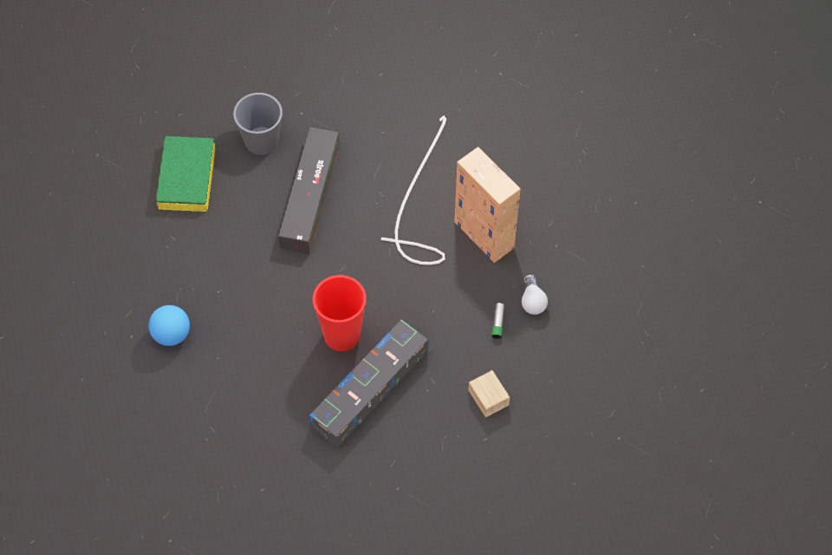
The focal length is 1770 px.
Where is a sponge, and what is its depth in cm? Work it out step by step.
Location: (185, 173)
Edge pixels: (160, 170), (211, 177)
Size in the image = √((211 − 160)² + (177 − 170)²) = 51 px
Real size ≈ 7.6 cm
Distance = focal length × real size ÷ size in the image = 1770 × 7.6 ÷ 51 = 263.8 cm
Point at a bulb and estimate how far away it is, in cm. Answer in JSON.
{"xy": [533, 297], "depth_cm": 249.3}
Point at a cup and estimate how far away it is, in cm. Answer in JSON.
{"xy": [340, 306], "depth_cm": 248.1}
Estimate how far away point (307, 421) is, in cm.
244.0
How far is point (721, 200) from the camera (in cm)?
261.1
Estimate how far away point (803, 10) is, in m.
2.776
